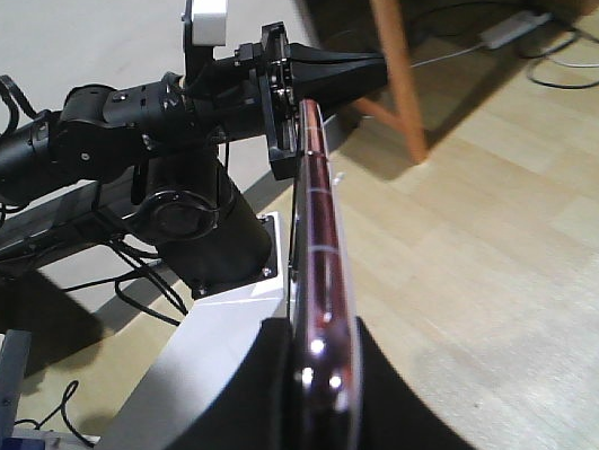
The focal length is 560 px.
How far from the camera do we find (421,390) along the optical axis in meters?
1.211

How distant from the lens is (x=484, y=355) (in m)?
1.228

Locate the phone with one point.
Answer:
(317,227)

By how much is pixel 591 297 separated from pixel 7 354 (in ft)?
3.737

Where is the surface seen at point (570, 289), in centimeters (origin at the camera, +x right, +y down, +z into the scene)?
(60.0, 14.3, 124.4)

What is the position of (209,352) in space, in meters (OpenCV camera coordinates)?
(-0.083, 0.118, 0.522)

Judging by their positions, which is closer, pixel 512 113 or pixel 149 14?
pixel 149 14

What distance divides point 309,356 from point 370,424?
1.6cm

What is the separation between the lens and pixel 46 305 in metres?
1.552

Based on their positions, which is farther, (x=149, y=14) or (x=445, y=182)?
(x=445, y=182)

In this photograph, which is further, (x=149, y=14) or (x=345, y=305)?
(x=149, y=14)

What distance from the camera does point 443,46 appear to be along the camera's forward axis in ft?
6.219

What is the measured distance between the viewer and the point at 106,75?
1.206 metres

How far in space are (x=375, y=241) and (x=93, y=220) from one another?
1.127 m

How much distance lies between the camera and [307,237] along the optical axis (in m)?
0.115

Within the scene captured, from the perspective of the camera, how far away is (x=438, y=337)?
1.289 m

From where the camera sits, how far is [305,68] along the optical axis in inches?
15.85

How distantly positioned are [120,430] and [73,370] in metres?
1.225

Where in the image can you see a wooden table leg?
[396,59]
